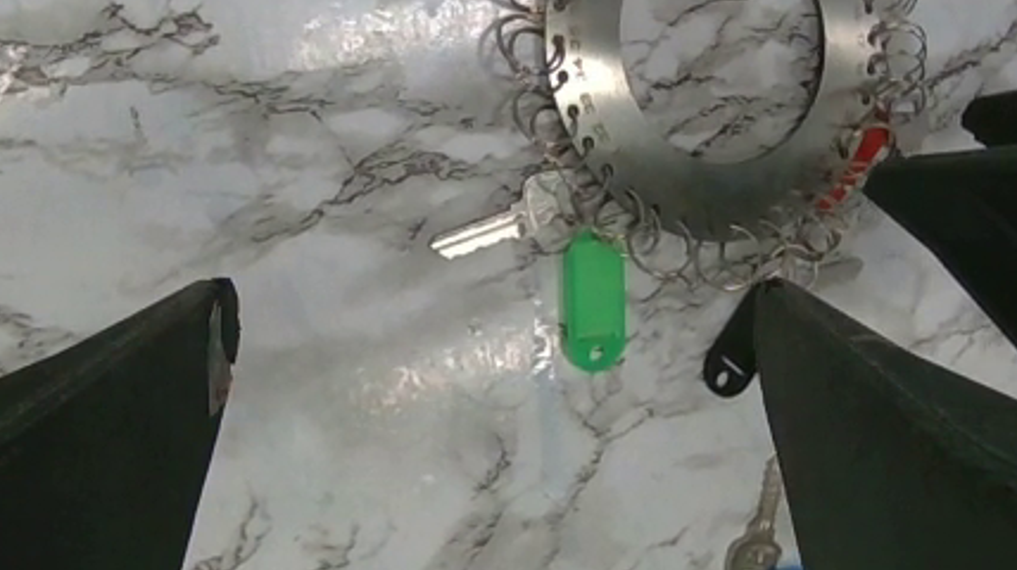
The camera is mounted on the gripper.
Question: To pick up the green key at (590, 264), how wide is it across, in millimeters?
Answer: Probably around 23mm.

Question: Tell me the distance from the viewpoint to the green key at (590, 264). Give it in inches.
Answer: It's about 12.0in away.

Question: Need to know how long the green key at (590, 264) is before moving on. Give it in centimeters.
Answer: About 4.6cm, I think.

